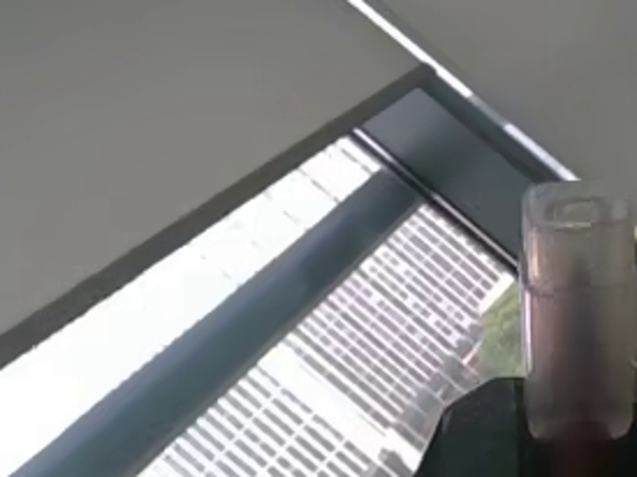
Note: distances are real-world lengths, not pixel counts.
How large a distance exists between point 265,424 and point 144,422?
0.174 meters

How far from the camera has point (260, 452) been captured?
4.384ft

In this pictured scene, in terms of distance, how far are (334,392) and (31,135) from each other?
0.588 meters

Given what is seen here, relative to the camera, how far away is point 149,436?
1278 mm

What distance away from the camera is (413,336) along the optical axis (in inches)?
60.18

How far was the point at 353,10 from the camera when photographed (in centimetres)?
161.9

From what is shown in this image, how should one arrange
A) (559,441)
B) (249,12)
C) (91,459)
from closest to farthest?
1. (559,441)
2. (91,459)
3. (249,12)

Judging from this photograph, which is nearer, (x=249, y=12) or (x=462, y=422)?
(x=462, y=422)

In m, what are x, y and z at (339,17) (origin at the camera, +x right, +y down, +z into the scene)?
(0.040, -0.368, 1.587)

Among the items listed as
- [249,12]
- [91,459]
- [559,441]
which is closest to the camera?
[559,441]

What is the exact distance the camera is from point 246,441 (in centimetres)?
134.0

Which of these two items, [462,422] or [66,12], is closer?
[462,422]

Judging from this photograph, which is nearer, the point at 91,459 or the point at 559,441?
the point at 559,441

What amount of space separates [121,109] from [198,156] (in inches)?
4.12

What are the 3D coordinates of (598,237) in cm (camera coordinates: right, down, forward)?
(2.5, 0.0, 8.2)

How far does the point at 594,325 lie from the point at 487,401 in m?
0.015

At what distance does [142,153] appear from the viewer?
1.165 m

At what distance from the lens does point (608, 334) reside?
81mm

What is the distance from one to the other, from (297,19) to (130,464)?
73.2 cm

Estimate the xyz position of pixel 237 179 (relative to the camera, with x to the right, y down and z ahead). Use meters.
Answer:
(-0.097, -0.073, 1.204)

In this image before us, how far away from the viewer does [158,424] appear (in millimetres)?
1294

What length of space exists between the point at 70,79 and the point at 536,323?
46.09 inches

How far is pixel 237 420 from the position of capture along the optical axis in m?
1.358
